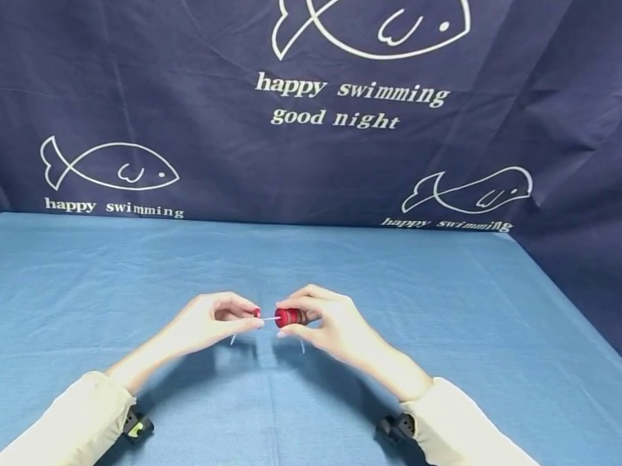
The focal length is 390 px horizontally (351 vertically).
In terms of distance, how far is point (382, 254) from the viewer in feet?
2.396

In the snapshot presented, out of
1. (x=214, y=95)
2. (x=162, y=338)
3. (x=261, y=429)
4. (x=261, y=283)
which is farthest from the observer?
(x=261, y=283)

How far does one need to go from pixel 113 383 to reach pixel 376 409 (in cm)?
30.7

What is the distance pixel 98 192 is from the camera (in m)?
0.656

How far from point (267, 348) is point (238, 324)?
0.340 feet

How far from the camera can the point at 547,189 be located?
0.745 m

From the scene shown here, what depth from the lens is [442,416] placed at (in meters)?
0.363

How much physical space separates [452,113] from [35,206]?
0.723 metres

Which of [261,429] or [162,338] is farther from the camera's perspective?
[261,429]

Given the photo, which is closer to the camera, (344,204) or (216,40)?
(216,40)

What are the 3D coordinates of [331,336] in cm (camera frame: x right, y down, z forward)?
(2.1, 12.2, 41.7)

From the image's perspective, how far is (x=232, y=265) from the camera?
63.3 centimetres

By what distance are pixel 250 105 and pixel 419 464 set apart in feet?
1.743

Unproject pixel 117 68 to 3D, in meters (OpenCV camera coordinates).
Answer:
(-0.263, -0.252, 0.507)

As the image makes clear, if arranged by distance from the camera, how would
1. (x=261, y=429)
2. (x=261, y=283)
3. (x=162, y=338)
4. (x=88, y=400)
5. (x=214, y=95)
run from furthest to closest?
1. (x=261, y=283)
2. (x=214, y=95)
3. (x=261, y=429)
4. (x=162, y=338)
5. (x=88, y=400)

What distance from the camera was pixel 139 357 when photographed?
0.361 metres

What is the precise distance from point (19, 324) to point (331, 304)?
16.57 inches

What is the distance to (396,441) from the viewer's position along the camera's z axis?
0.409 m

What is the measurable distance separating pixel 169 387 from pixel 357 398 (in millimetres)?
230

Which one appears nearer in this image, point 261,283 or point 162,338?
point 162,338

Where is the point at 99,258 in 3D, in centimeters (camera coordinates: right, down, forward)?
(-34.8, 4.6, 59.2)

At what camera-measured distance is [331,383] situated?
1.602 ft

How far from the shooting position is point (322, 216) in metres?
0.739
